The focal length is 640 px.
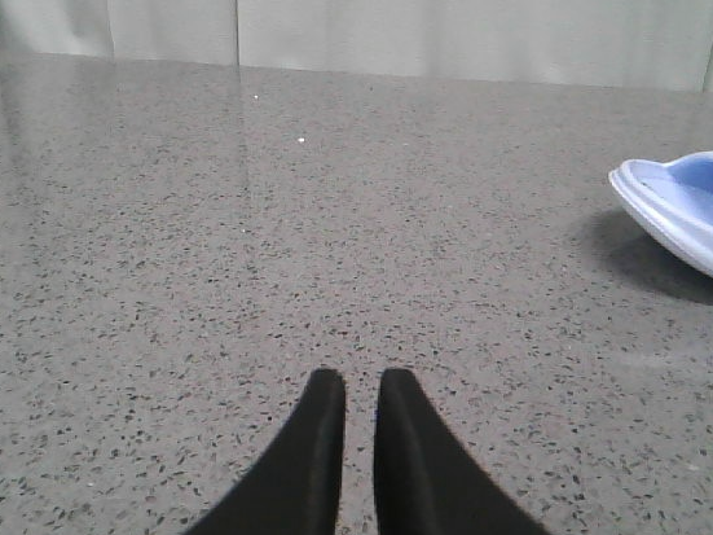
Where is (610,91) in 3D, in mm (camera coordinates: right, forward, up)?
(231, 573, 160)

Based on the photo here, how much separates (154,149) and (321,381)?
341mm

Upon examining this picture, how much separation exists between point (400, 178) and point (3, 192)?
0.220m

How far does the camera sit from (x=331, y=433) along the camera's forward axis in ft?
0.295

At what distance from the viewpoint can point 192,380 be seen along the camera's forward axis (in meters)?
0.226

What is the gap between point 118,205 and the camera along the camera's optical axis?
0.340m

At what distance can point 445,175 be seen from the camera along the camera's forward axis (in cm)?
39.1

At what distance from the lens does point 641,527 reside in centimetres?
18.2

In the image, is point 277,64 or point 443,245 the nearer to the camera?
point 443,245

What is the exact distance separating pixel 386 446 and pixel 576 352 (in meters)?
0.166

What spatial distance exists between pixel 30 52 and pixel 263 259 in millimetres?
449

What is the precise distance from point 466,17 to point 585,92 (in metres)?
0.127

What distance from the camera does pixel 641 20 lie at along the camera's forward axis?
559mm

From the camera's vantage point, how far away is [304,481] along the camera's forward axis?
0.255 feet

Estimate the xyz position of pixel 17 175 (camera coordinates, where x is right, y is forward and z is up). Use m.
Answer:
(-0.194, 0.368, 0.053)

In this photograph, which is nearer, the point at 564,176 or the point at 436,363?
the point at 436,363

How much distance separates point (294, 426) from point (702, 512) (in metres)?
0.152

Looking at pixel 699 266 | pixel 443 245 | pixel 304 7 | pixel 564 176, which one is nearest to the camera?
pixel 699 266

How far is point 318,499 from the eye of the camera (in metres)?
0.074

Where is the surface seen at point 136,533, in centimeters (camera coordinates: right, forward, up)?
(-5.8, 17.6, -7.0)

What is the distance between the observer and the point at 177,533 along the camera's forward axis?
0.577 ft

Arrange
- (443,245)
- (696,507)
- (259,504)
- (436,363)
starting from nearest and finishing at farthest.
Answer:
(259,504)
(696,507)
(436,363)
(443,245)

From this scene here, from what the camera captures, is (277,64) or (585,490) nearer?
(585,490)
